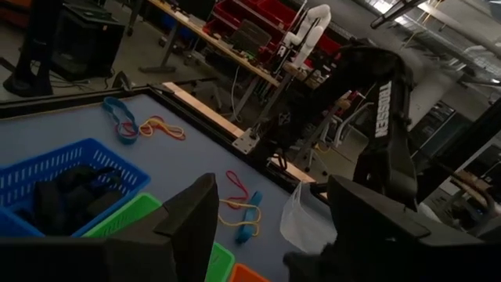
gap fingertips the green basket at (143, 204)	29 cm
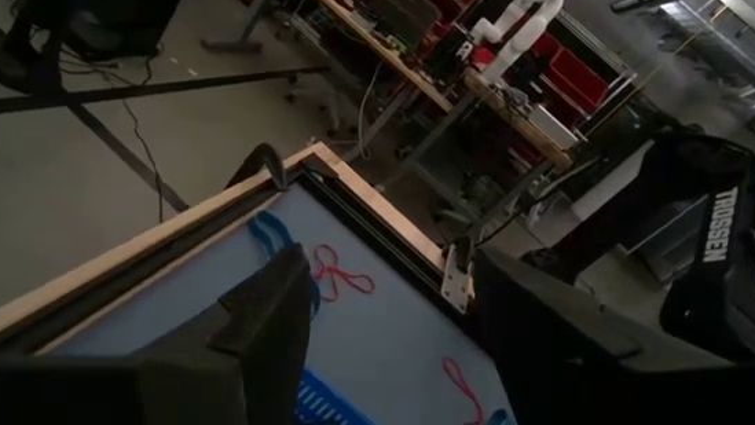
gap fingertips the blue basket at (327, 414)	30 cm
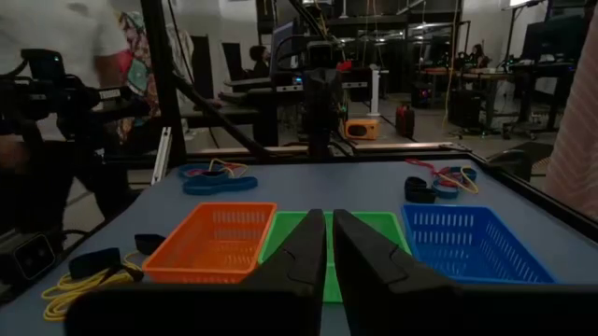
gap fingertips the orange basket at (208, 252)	34 cm
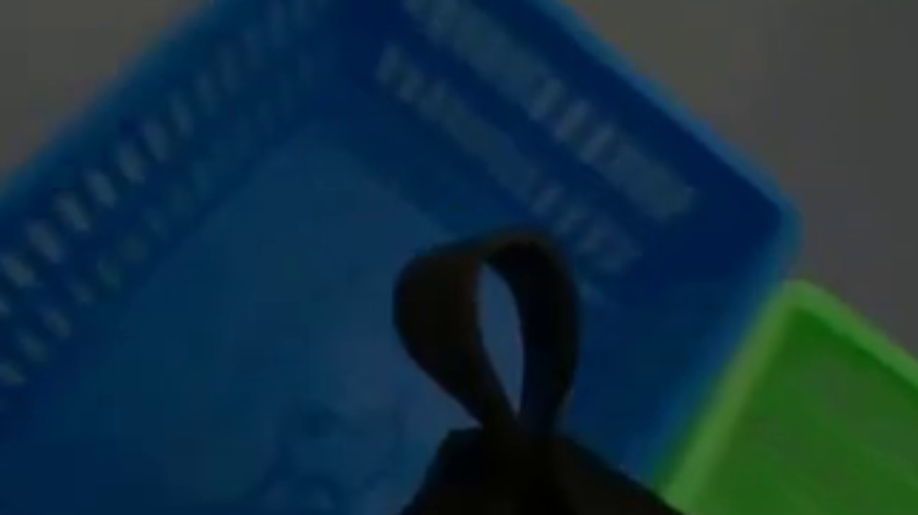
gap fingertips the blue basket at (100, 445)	12 cm
